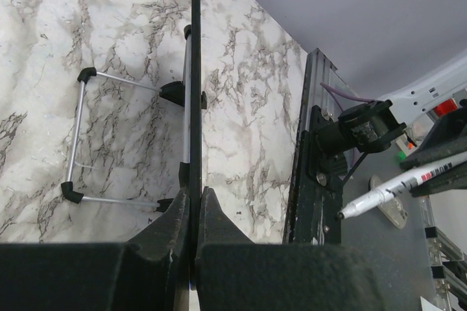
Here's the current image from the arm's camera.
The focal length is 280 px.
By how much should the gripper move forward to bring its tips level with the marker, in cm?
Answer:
About 1.9 cm
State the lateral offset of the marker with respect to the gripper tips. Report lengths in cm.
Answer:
13.4 cm to the right
